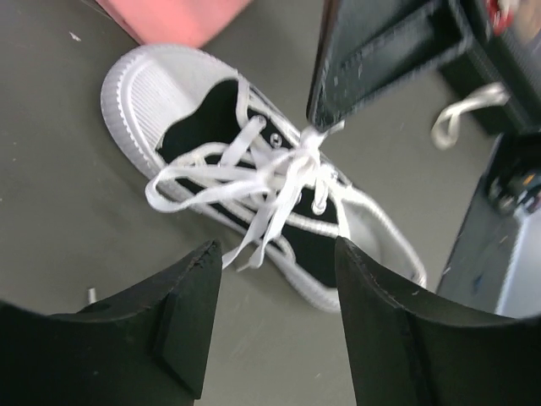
**Question:** What's the forward offset of the shoe seen at (218, 152) from the fingertips along the tool axis?
A: 6.6 centimeters B: 3.9 centimeters
**Answer:** A

**Question:** Distance between end-effector fingertips and the pink cloth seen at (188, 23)?
A: 10.0 centimeters B: 17.5 centimeters
**Answer:** B

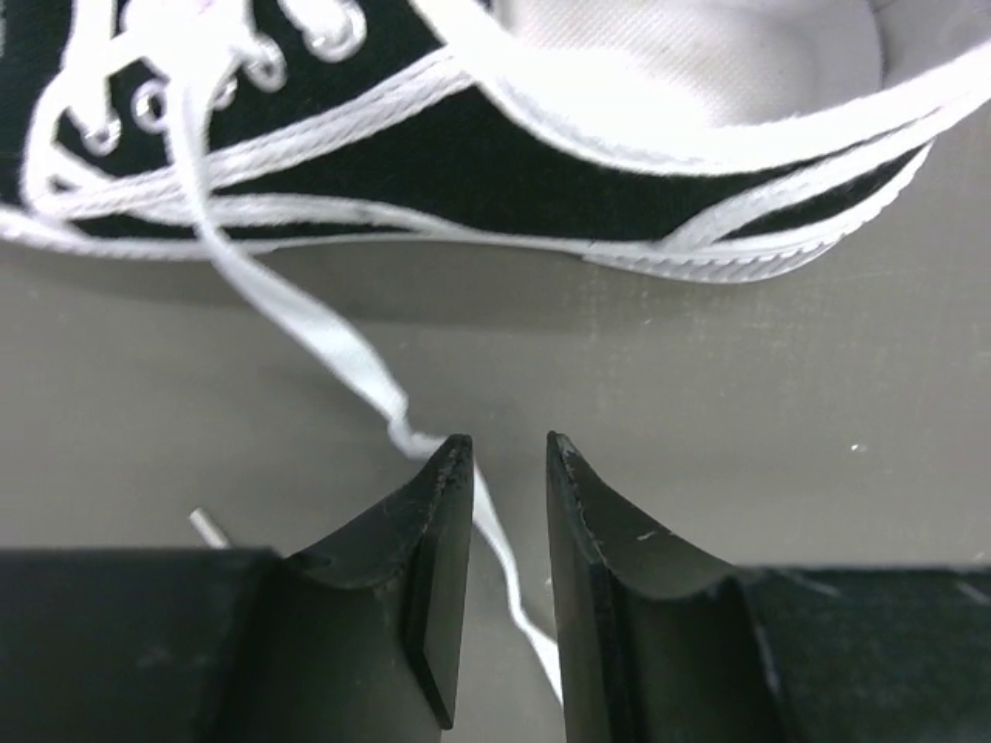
**Question:** Distance between end-effector fingertips and the shoe seen at (692, 140)?
A: 4.2 centimeters B: 8.5 centimeters
**Answer:** B

